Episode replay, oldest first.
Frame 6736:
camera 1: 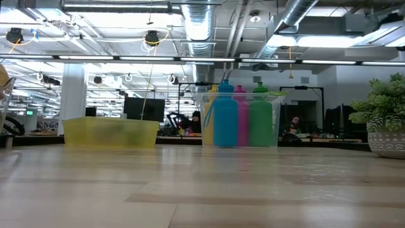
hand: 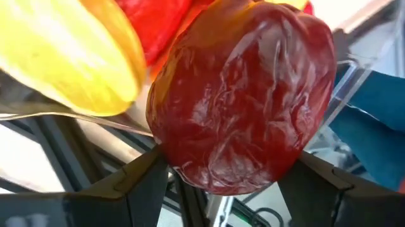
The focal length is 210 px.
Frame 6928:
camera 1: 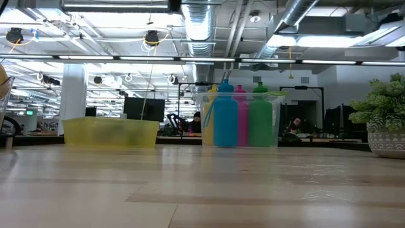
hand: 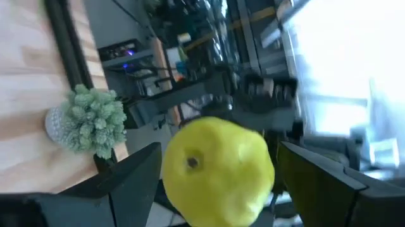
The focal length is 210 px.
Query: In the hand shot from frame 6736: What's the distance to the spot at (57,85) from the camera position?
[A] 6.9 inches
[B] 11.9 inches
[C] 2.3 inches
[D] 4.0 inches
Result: D
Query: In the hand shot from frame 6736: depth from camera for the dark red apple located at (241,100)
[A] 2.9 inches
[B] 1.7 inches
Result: A
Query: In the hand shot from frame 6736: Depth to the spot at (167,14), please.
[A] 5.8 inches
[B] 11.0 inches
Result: A
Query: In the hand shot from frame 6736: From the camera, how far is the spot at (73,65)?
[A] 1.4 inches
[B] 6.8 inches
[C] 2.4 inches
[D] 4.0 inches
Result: D
